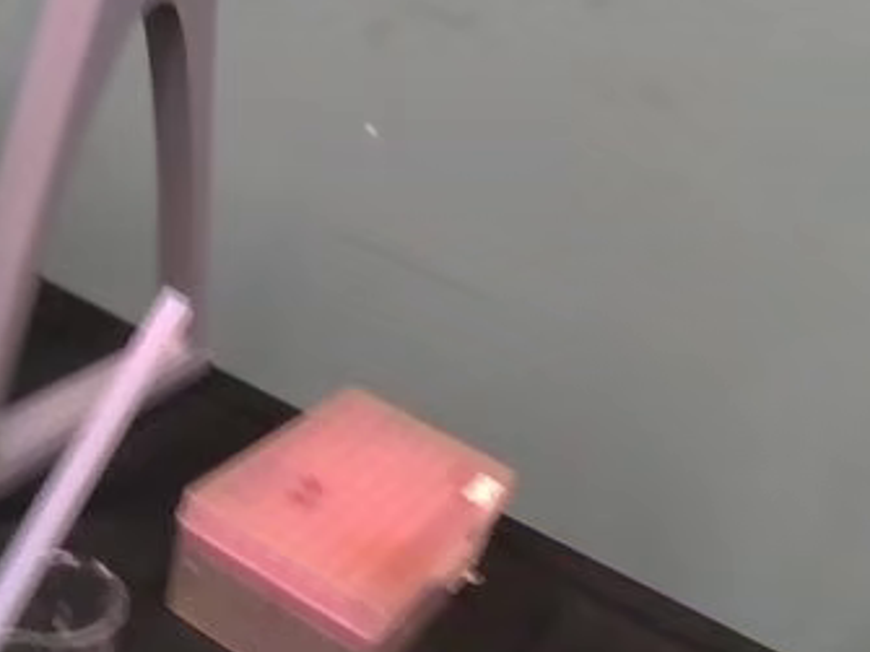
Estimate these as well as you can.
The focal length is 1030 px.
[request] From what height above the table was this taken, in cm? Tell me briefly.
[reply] The camera is at 27.5 cm.
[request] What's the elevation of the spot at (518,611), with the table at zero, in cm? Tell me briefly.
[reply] It's 0.0 cm up.
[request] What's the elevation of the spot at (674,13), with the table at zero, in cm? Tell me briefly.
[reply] It's 20.2 cm up.
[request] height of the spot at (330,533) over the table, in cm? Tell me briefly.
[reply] It's 5.1 cm up.
